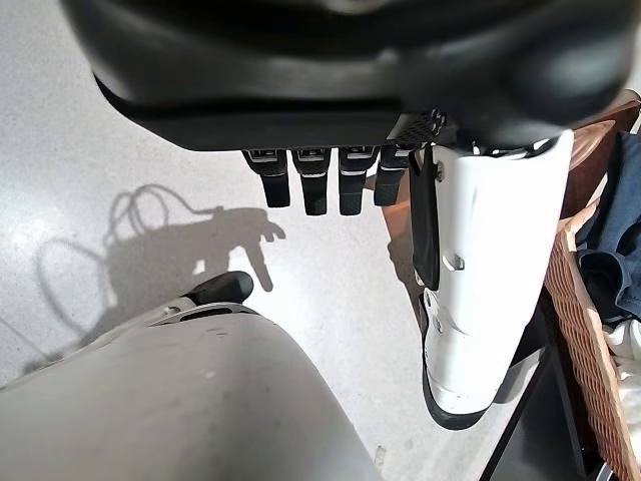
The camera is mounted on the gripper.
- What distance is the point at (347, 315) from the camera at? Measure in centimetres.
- About 57.2 cm from the camera.
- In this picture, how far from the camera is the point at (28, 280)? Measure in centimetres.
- Close to 47.6 cm.
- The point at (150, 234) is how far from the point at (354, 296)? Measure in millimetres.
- That's roughly 351 mm.
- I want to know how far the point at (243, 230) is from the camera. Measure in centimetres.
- Its depth is about 54.5 cm.
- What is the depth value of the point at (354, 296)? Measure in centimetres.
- 57.8 cm.
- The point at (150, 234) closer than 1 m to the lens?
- yep
